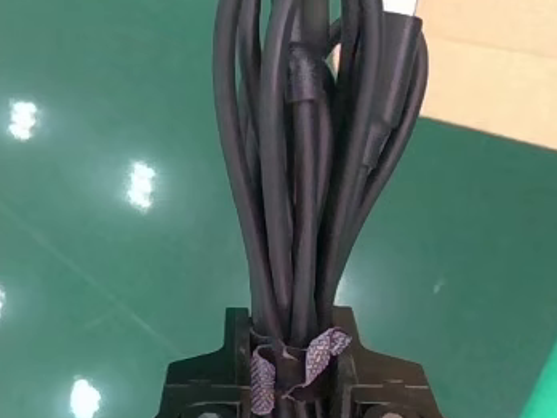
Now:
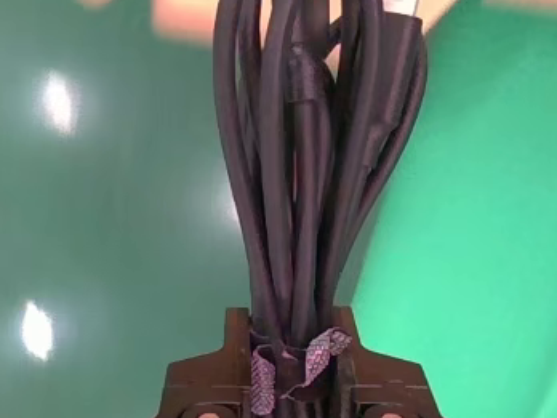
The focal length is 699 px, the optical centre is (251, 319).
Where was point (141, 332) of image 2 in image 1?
hidden
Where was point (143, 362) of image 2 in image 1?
hidden
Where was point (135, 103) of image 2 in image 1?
hidden
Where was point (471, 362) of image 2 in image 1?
out of view
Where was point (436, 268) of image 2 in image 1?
out of view
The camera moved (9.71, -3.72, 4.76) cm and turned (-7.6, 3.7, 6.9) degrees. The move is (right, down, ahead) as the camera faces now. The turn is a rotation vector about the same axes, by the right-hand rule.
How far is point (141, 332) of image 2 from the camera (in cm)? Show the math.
In image 1: hidden, so can't triangulate
Estimated depth ≈ 50.0 cm
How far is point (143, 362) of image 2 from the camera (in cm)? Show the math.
In image 1: hidden, so can't triangulate
Estimated depth ≈ 50.8 cm
